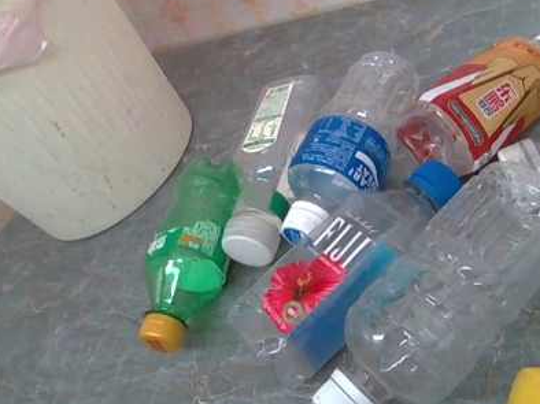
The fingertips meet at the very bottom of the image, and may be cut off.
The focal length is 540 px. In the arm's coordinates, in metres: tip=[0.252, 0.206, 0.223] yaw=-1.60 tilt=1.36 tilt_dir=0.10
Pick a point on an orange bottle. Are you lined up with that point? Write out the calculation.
Orange bottle: at (487, 93)
Spot straight below the gripper: below the picture
Error right in the picture ≈ 0.090 m
Error up in the picture ≈ 0.238 m
Picture right, in the arm's axes = (cos(yaw), sin(yaw)) = (cos(-1.60), sin(-1.60)) = (-0.029, -1.000)
Picture up, in the arm's axes = (-sin(yaw), cos(yaw)) = (1.000, -0.029)
Move = error right * picture right + error up * picture up = 0.090 * (-0.029, -1.000) + 0.238 * (1.000, -0.029) = (0.235, -0.097) m
New position = tip + move = (0.252, 0.206) + (0.235, -0.097) = (0.487, 0.109) m
Length of the move = sqrt(0.235^2 + (-0.097)^2) = 0.254 m
Lined up (within 0.02 m)? 0.254 >= 0.02, so no
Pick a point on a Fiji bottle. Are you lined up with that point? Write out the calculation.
Fiji bottle: at (322, 280)
Spot straight below the gripper: below the picture
Error right in the picture ≈ -0.034 m
Error up in the picture ≈ 0.149 m
Picture right, in the arm's axes = (cos(yaw), sin(yaw)) = (cos(-1.60), sin(-1.60)) = (-0.029, -1.000)
Picture up, in the arm's axes = (-sin(yaw), cos(yaw)) = (1.000, -0.029)
Move = error right * picture right + error up * picture up = -0.034 * (-0.029, -1.000) + 0.149 * (1.000, -0.029) = (0.150, 0.030) m
New position = tip + move = (0.252, 0.206) + (0.150, 0.030) = (0.402, 0.236) m
Length of the move = sqrt(0.150^2 + 0.030^2) = 0.153 m
Lined up (within 0.02 m)? 0.153 >= 0.02, so no
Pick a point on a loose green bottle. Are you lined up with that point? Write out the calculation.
Loose green bottle: at (189, 247)
Spot straight below the gripper: below the picture
Error right in the picture ≈ -0.127 m
Error up in the picture ≈ 0.217 m
Picture right, in the arm's axes = (cos(yaw), sin(yaw)) = (cos(-1.60), sin(-1.60)) = (-0.029, -1.000)
Picture up, in the arm's axes = (-sin(yaw), cos(yaw)) = (1.000, -0.029)
Move = error right * picture right + error up * picture up = -0.127 * (-0.029, -1.000) + 0.217 * (1.000, -0.029) = (0.221, 0.121) m
New position = tip + move = (0.252, 0.206) + (0.221, 0.121) = (0.473, 0.327) m
Length of the move = sqrt(0.221^2 + 0.121^2) = 0.252 m
Lined up (within 0.02 m)? 0.252 >= 0.02, so no
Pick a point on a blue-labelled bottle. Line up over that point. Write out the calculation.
Blue-labelled bottle: at (343, 149)
Spot straight below the gripper: below the picture
Error right in the picture ≈ -0.003 m
Error up in the picture ≈ 0.243 m
Picture right, in the arm's axes = (cos(yaw), sin(yaw)) = (cos(-1.60), sin(-1.60)) = (-0.029, -1.000)
Picture up, in the arm's axes = (-sin(yaw), cos(yaw)) = (1.000, -0.029)
Move = error right * picture right + error up * picture up = -0.003 * (-0.029, -1.000) + 0.243 * (1.000, -0.029) = (0.243, -0.004) m
New position = tip + move = (0.252, 0.206) + (0.243, -0.004) = (0.495, 0.202) m
Length of the move = sqrt(0.243^2 + (-0.004)^2) = 0.243 m
Lined up before the move (within 0.02 m)? 0.243 >= 0.02, so no
